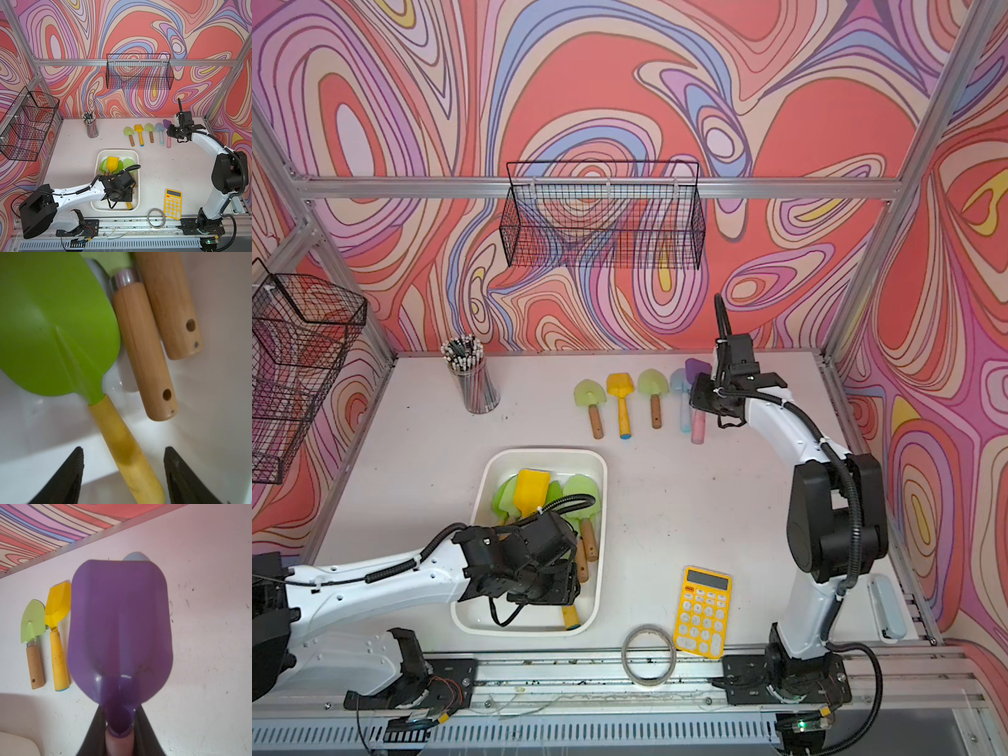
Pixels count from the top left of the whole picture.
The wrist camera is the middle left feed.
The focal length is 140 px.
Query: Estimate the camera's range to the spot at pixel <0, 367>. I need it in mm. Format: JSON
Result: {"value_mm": 79}
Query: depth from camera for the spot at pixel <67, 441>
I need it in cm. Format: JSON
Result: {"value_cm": 11.2}
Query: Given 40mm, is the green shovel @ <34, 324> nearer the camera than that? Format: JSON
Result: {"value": false}
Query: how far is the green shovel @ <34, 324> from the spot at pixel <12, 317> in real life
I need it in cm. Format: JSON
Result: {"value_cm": 1.1}
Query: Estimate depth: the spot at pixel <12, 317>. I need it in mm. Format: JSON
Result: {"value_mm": 74}
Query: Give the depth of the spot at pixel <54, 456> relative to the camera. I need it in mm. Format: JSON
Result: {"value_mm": 112}
